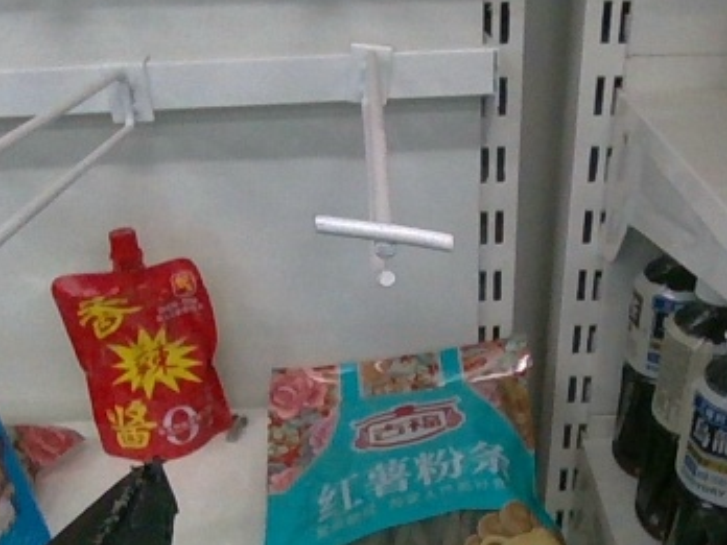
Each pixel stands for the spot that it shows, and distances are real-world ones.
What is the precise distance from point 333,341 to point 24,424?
0.741 ft

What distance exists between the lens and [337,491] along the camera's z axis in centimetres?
53.0

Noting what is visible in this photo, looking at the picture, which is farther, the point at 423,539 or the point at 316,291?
the point at 316,291

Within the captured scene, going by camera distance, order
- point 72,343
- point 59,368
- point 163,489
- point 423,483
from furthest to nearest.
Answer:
point 59,368
point 72,343
point 423,483
point 163,489

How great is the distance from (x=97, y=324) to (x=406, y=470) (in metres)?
0.23

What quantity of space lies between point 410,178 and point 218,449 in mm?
246

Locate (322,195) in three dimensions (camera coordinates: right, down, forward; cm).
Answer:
(-2.8, -5.4, 59.5)

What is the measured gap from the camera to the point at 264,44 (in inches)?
21.20

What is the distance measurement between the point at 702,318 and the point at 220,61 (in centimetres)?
33.9

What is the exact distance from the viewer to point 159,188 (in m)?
0.58

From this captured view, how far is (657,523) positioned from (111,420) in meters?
0.40

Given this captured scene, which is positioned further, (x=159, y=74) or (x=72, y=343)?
(x=72, y=343)

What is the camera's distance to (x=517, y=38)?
0.56 m

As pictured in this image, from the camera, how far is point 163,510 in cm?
9.9

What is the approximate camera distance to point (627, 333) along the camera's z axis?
2.137 feet

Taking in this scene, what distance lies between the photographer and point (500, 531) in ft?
1.52

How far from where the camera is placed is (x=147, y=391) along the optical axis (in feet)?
1.96

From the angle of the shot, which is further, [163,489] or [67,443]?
[67,443]

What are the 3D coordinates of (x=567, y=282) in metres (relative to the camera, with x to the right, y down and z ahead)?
(0.157, 0.009, 0.637)

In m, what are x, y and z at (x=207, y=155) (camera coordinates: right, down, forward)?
(-0.104, -0.078, 0.575)

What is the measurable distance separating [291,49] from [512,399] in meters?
0.28

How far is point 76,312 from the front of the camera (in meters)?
0.56

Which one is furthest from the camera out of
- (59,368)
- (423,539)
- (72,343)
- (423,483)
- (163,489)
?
(59,368)
